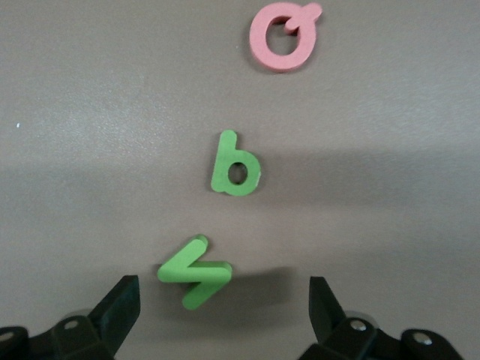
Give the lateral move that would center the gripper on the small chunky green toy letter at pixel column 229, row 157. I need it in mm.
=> right: 4
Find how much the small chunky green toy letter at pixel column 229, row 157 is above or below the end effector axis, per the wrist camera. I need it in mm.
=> up: 77
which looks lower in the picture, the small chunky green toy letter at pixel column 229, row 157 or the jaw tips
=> the jaw tips
